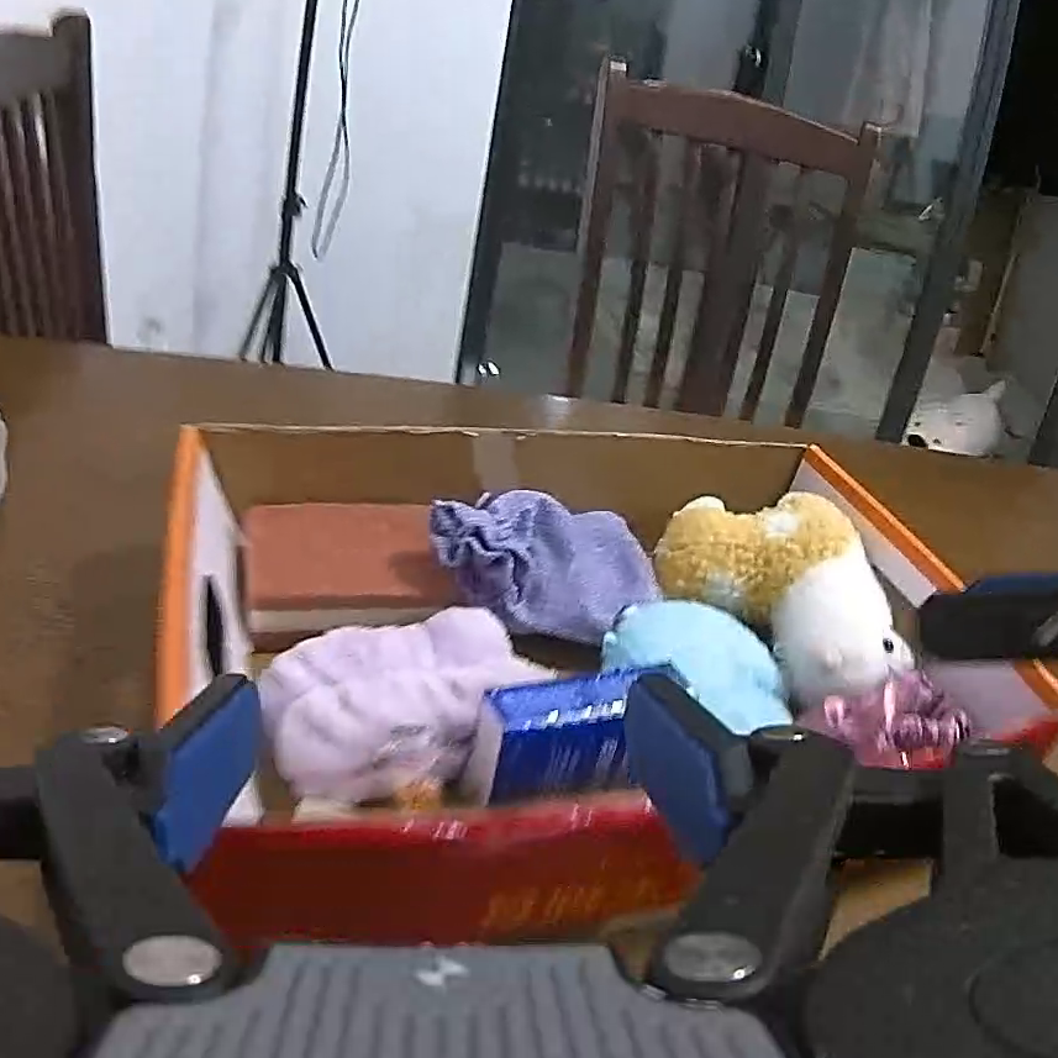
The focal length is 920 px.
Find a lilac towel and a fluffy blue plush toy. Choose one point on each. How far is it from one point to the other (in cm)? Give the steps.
Lilac towel: at (548, 569), depth ≈ 38.8 cm
Fluffy blue plush toy: at (720, 658), depth ≈ 35.2 cm
Difference in the image plane ≈ 7.4 cm
Depth difference = 38.8 - 35.2 = 3.6 cm
Total distance = √(difference in the image plane² + depth difference²) = √(7.4² + 3.6²) = 8.2 cm
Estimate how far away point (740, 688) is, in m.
0.342
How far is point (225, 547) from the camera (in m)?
0.382
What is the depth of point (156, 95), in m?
1.382
